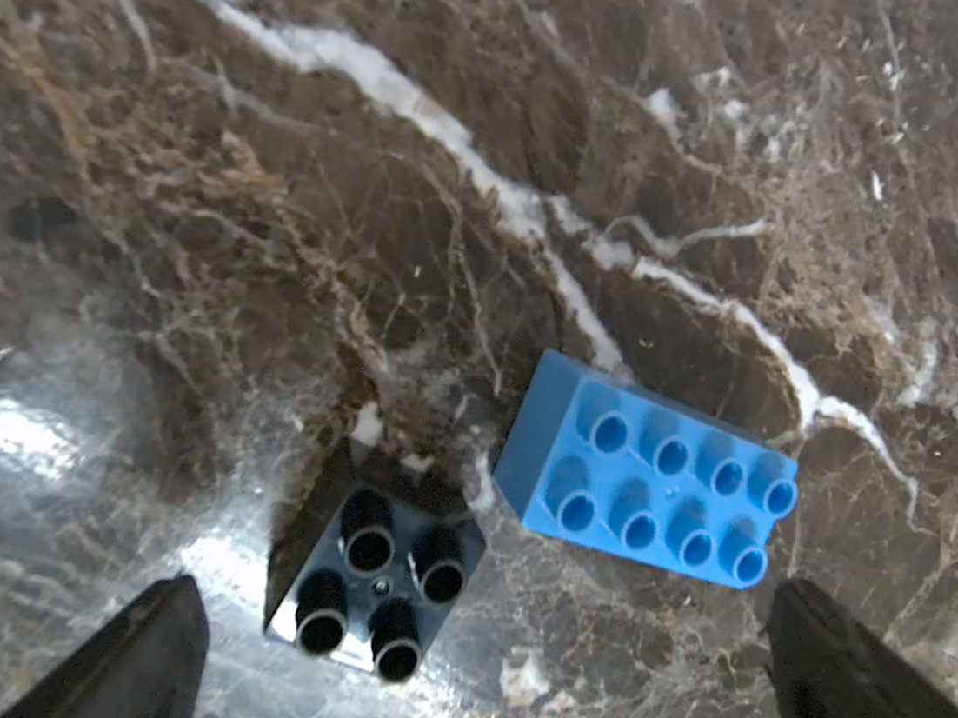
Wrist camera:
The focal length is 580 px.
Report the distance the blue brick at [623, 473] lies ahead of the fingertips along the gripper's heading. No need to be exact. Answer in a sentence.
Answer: Along the gripper's pointing direction, the blue brick at [623, 473] lies ahead of the fingertips by 3cm.
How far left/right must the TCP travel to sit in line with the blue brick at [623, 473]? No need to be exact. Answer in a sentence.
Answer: The left/right displacement of the blue brick at [623, 473] relative to the tool tip is 3cm right.
